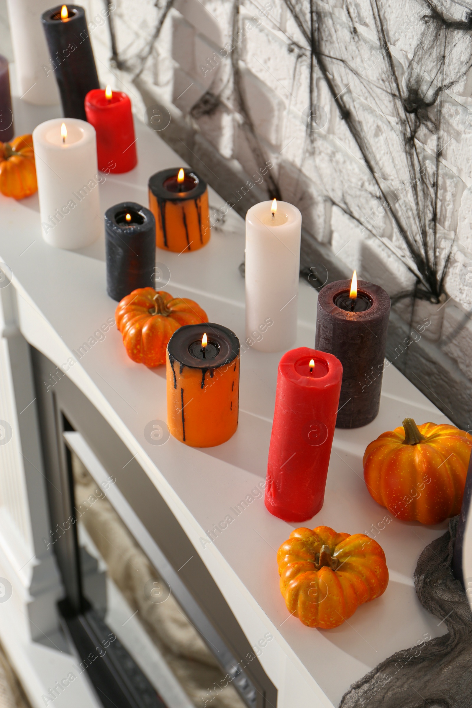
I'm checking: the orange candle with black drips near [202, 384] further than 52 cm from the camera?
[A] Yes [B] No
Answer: [A]
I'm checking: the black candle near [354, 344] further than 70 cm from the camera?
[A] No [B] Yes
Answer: [B]
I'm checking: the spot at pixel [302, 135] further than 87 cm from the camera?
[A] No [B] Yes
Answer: [B]
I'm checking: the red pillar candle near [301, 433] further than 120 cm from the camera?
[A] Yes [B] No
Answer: [B]
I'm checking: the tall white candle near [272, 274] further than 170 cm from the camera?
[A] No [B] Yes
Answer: [A]
